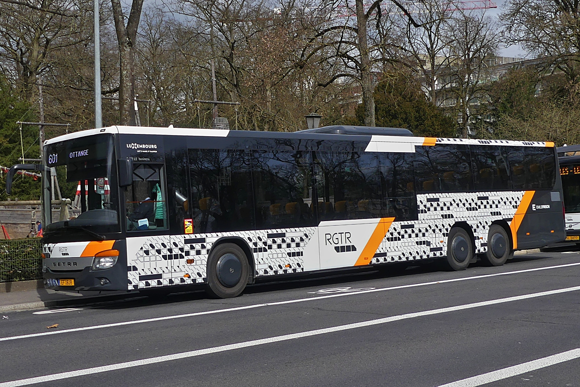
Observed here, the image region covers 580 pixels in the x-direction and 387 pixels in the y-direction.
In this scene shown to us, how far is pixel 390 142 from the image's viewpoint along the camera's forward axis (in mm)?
15984

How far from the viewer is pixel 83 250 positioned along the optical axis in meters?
11.5

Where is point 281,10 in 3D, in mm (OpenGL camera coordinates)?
(-438, 9792, -37000)

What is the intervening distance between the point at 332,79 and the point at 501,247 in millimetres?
8325

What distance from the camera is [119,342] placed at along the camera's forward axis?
27.4 ft

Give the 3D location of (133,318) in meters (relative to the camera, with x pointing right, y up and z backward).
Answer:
(-2.37, -1.90, -10.48)

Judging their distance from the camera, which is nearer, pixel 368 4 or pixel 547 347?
pixel 547 347

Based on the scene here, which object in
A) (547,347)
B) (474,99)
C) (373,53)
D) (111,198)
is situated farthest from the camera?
(474,99)

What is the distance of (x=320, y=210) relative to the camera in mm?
14203

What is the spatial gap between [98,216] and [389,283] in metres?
6.19

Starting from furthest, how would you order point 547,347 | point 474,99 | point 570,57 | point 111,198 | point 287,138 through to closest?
point 474,99 > point 570,57 > point 287,138 > point 111,198 > point 547,347

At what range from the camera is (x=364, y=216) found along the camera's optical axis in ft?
48.9

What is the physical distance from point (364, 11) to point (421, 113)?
861 inches

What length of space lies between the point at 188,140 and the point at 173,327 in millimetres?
4192

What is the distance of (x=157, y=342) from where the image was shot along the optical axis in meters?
8.24

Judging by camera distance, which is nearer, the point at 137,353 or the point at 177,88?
the point at 137,353

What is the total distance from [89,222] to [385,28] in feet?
61.5

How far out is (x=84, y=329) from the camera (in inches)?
378

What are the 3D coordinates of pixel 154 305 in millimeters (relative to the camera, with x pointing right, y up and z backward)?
(-2409, -2002, -12305)

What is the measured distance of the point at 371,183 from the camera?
50.1 ft

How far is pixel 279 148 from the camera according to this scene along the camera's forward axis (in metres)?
13.9

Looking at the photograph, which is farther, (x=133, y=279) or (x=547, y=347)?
(x=133, y=279)

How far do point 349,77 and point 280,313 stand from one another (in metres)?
14.4
